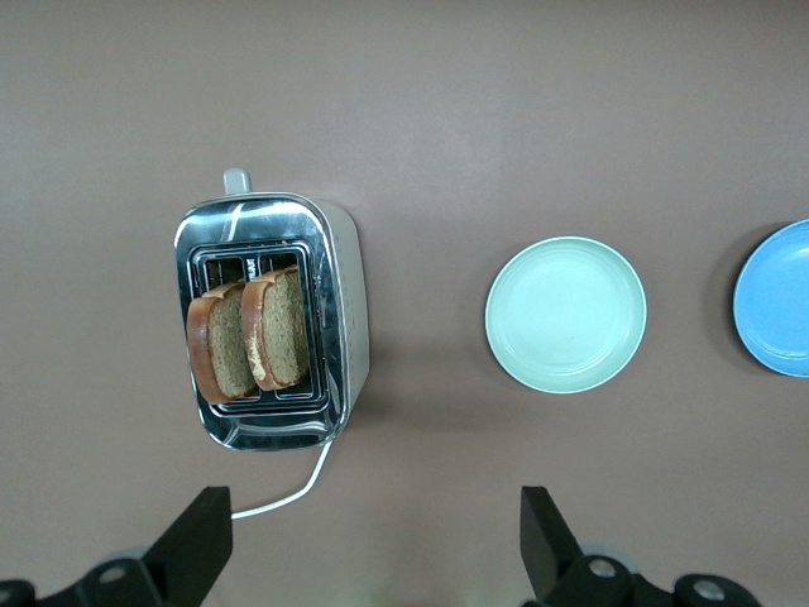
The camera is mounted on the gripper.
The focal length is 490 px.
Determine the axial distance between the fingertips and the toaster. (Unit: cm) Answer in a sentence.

Depth-wise, along the approach, the toaster lies in front of the fingers by 33.4 cm.

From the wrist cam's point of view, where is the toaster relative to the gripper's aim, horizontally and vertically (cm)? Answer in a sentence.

For a straight-on approach to the toaster, shift the end effector 5.2 cm to the left and 3.8 cm up.

